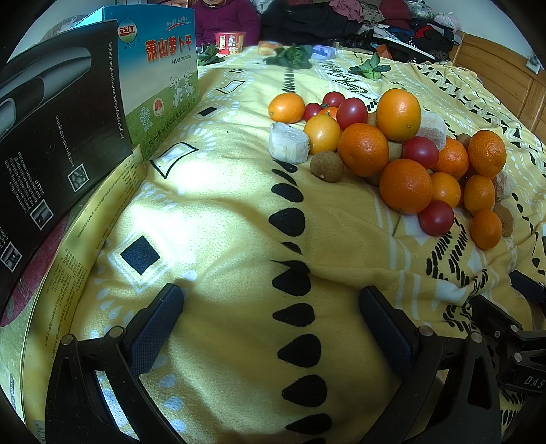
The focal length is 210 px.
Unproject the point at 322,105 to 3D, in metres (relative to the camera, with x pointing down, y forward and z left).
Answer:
(-0.129, 0.191, -0.053)

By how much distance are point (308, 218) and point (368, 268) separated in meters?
0.039

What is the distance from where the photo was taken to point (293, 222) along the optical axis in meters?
0.103

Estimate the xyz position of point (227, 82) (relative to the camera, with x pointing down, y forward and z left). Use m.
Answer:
(-0.234, 0.276, 0.073)

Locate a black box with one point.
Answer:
[51,130]

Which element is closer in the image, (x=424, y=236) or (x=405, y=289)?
(x=405, y=289)

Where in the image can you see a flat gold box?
(78, 239)

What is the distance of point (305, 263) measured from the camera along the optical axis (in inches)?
3.61

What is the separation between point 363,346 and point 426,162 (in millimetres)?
131

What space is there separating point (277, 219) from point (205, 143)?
10.0cm

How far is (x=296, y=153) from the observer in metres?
0.151

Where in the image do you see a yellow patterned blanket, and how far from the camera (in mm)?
[222,222], 97 mm

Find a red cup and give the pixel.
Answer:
(232, 43)

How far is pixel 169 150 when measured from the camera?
0.501ft

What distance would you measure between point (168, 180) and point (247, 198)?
0.221 ft

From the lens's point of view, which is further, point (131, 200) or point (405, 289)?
point (131, 200)

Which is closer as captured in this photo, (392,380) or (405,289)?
(392,380)

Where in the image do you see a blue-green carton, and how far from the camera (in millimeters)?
[160,68], 138 millimeters

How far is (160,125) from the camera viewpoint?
0.168 meters

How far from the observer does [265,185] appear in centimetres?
11.5

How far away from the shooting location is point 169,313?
0.256ft

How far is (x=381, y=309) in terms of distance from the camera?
7.5 cm
